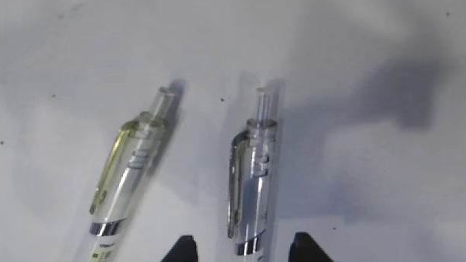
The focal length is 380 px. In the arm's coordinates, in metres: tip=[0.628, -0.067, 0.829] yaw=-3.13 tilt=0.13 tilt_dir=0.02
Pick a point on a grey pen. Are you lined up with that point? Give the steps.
Grey pen: pixel (251, 250)
Going straight down, the gripper lands at: (245, 212)
Offset right in the image: about 0.003 m
Offset up in the image: about -0.016 m
Image right, in the arm's axes = (cos(yaw), sin(yaw)) = (cos(-3.13), sin(-3.13)) = (-1.000, -0.012)
Image up, in the arm's axes = (-sin(yaw), cos(yaw)) = (0.012, -1.000)
Move = offset right * image right + offset up * image up = 0.003 * (-1.000, -0.012) + (-0.016) * (0.012, -1.000) = (-0.003, 0.016) m
New position = tip + move = (0.628, -0.067) + (-0.003, 0.016) = (0.625, -0.051) m
Distance to move = sqrt((-0.003)^2 + 0.016^2) = 0.016 m
Lined up (within 0.02 m)? 0.016 < 0.02, so yes
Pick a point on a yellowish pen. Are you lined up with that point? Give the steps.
Yellowish pen: pixel (112, 218)
Going straight down, the gripper lands at: (245, 212)
Offset right in the image: about -0.051 m
Offset up in the image: about -0.005 m
Image right, in the arm's axes = (cos(yaw), sin(yaw)) = (cos(-3.13), sin(-3.13)) = (-1.000, -0.012)
Image up, in the arm's axes = (-sin(yaw), cos(yaw)) = (0.012, -1.000)
Move = offset right * image right + offset up * image up = -0.051 * (-1.000, -0.012) + (-0.005) * (0.012, -1.000) = (0.051, 0.006) m
New position = tip + move = (0.628, -0.067) + (0.051, 0.006) = (0.679, -0.061) m
Distance to move = sqrt(0.051^2 + 0.006^2) = 0.051 m
Lined up (within 0.02 m)? 0.051 >= 0.02, so no
